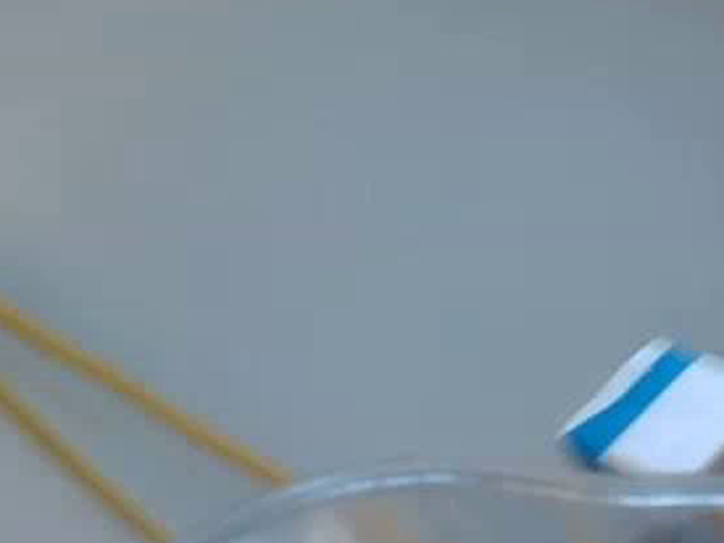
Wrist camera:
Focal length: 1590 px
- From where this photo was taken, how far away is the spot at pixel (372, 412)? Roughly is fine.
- 43 inches
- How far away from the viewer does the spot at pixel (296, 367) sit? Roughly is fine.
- 42 inches
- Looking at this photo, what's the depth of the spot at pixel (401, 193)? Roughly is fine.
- 42 inches
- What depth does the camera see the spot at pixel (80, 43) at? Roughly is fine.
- 38 inches
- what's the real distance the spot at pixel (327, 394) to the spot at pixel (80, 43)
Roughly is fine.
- 11 inches
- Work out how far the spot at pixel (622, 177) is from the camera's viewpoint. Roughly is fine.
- 40 inches
